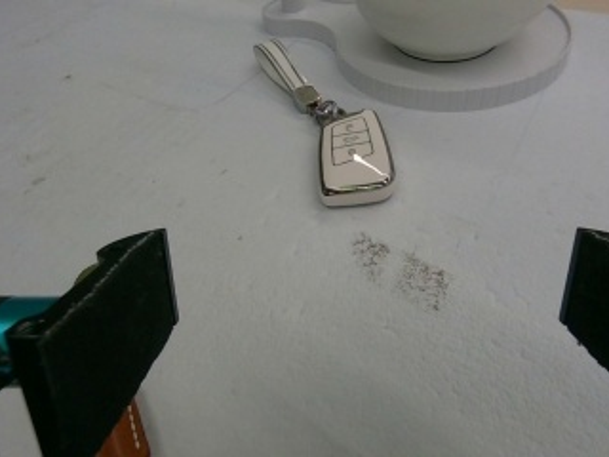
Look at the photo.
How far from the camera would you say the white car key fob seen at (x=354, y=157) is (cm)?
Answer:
21.9 cm.
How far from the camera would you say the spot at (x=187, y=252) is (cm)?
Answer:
21.6 cm.
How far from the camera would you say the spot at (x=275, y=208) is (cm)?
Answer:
22.7 cm.
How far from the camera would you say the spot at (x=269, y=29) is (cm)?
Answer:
36.7 cm.
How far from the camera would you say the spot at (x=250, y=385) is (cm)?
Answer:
16.5 cm.
